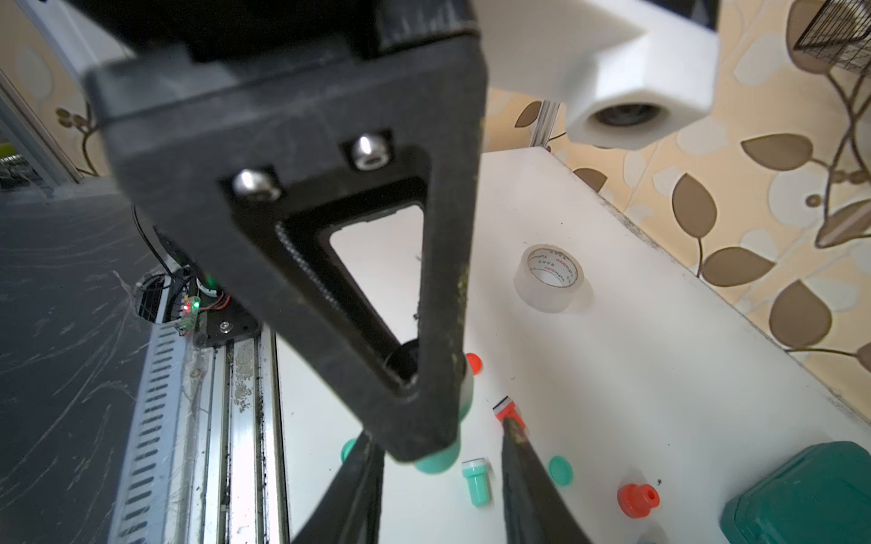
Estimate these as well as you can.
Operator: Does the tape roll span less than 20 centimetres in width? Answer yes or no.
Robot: yes
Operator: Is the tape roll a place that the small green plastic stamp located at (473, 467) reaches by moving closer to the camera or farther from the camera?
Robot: farther
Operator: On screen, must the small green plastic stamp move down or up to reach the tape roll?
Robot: up
